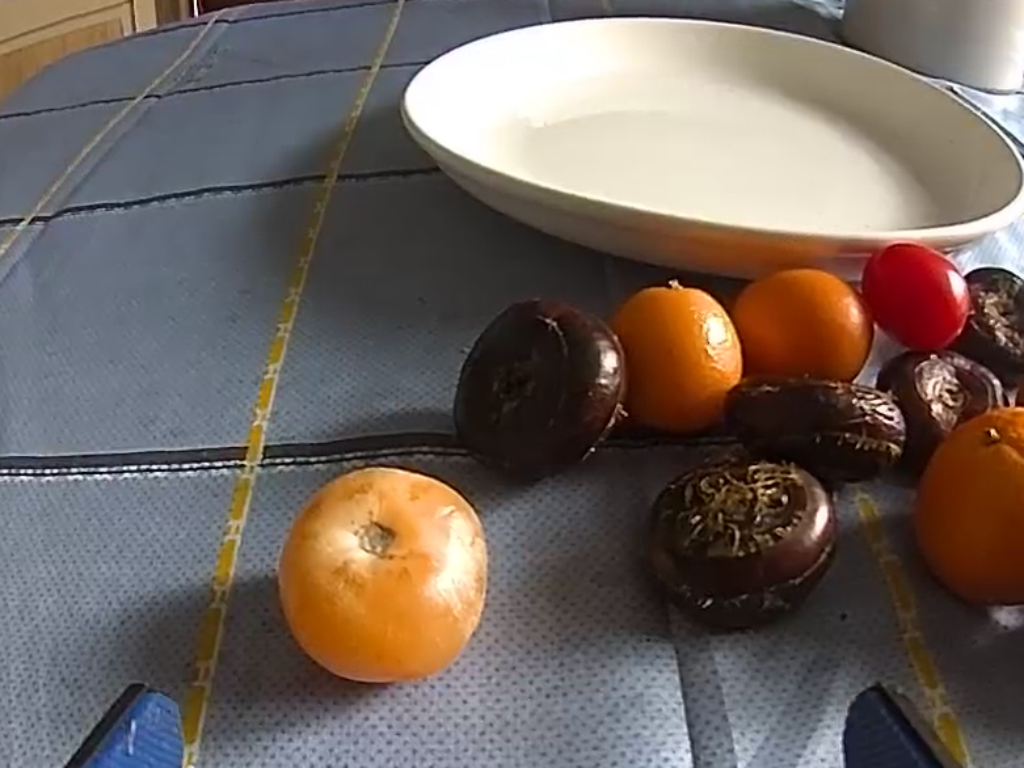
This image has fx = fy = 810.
> please estimate depth for the white plate at pixel (700,147)
Measure in cm.
32.8
> What distance is the dark wrinkled fruit at pixel (736,536) from the camera at? Measure in cm.
15.8
> What's the straight distance from the dark brown round fruit at pixel (846,430) over to the white plate at pixel (700,147)? Measure in cm.
20.7
> Planning a pinch grasp: is the dark wrinkled fruit at pixel (736,536) narrower than the 8.4 cm finger gap? Return a boolean.
True
